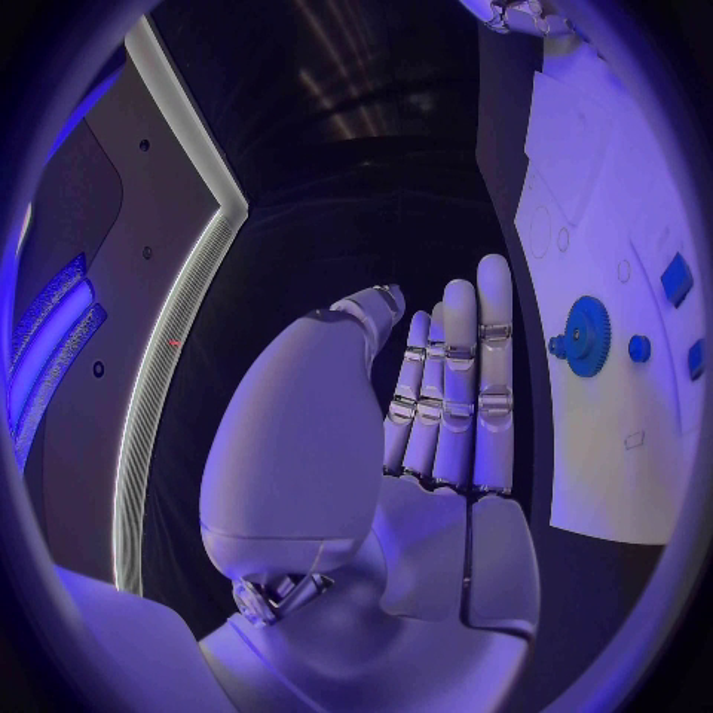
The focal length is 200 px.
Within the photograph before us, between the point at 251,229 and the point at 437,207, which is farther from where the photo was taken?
the point at 251,229

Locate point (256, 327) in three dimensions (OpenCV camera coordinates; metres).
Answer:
(-0.563, -0.131, 1.015)

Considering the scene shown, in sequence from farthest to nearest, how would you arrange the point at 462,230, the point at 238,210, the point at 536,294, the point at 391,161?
the point at 238,210, the point at 391,161, the point at 462,230, the point at 536,294

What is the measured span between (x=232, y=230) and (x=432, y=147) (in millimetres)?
1856

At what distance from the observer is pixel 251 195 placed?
1.631 m

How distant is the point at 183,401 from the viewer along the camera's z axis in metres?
1.073

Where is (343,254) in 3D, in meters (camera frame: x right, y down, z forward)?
(-0.075, -0.413, 0.959)

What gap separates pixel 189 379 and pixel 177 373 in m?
0.252

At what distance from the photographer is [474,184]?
848 millimetres

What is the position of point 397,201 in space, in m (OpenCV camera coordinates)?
(0.210, -0.686, 0.967)

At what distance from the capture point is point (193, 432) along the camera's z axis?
957 mm

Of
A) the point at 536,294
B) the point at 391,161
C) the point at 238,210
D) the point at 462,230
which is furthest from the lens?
the point at 238,210

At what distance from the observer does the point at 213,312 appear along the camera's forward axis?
4.094 feet

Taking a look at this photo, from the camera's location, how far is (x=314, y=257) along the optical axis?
40.44 inches

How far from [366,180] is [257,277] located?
34.09 inches

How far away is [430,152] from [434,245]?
710 millimetres

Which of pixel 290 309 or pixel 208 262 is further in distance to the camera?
pixel 208 262

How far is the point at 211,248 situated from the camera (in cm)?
147.2

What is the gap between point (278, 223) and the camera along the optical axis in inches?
51.27

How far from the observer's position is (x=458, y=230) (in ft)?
2.606

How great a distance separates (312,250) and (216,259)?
3.854 ft

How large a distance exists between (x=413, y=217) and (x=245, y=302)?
1.047 m

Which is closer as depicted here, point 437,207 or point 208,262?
point 437,207
